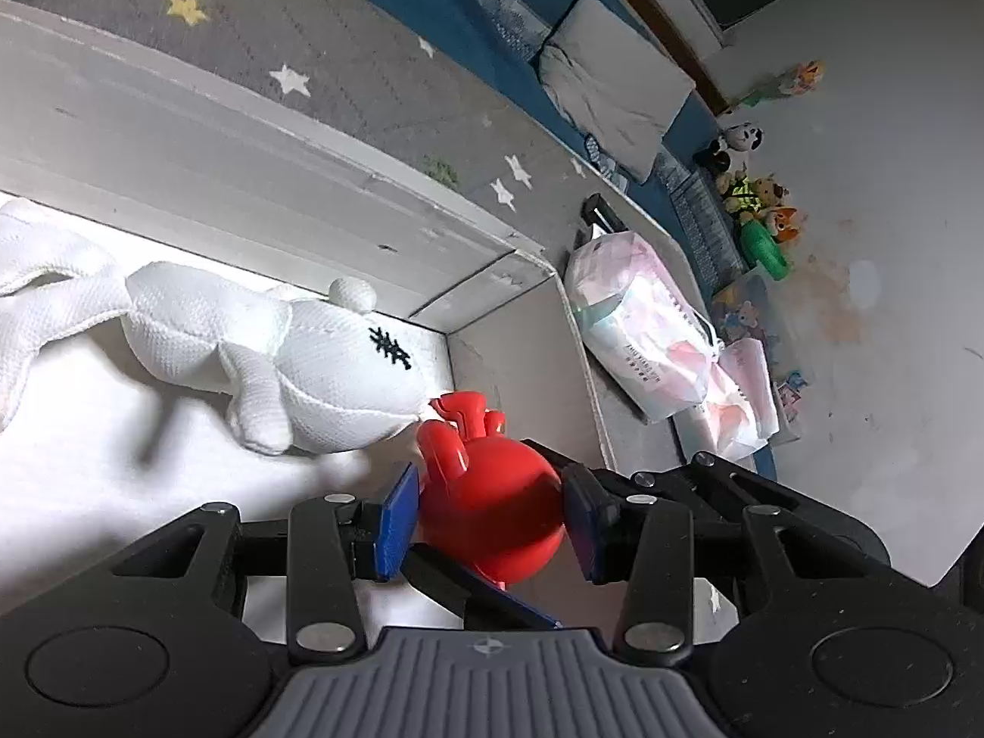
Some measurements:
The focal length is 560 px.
Input: An arm moving in from the image's left side grabs the first object it reaches horizontally. Which is it, the white plush animal or the round red toy? Format: JSON
Output: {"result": "the white plush animal"}
Input: To push the white plush animal toward the round red toy, which side of the white plush animal does my hand go on, right or left, from the camera's view? Format: JSON
Output: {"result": "left"}
Input: In top-left-origin pixel coordinates, is the y of the white plush animal minus the y of the round red toy positive or negative? Format: JSON
Output: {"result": "negative"}
Input: If you faced the camera, which of your ears, left or right, would be farther from the open white box seen at x=184, y=163? Format: JSON
Output: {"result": "left"}
Input: Relative to the open white box seen at x=184, y=163, is the camera's pointing error a leftward one? Format: JSON
Output: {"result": "no"}
